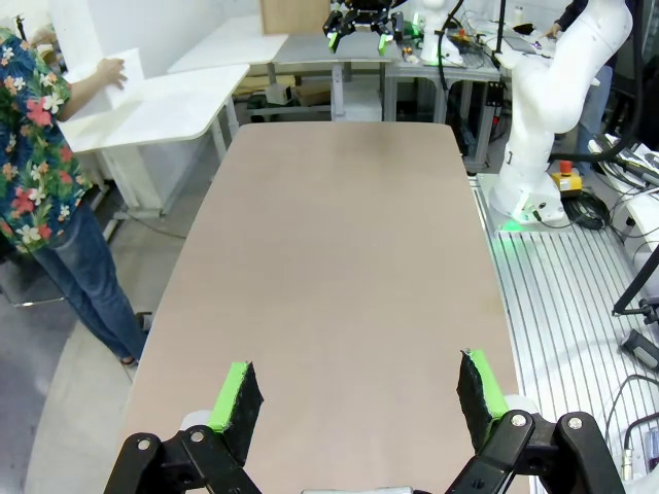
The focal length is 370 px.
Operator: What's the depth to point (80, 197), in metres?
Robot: Estimated at 0.888 m.
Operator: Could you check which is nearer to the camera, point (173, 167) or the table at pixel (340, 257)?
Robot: The table at pixel (340, 257) sits closer.
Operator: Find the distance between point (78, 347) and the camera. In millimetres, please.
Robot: About 1605 mm.
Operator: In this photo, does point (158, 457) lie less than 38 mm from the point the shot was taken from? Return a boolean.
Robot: False
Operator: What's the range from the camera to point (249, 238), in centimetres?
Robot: Around 72.7 cm.
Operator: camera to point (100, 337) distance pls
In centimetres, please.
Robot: Roughly 133.2 cm.
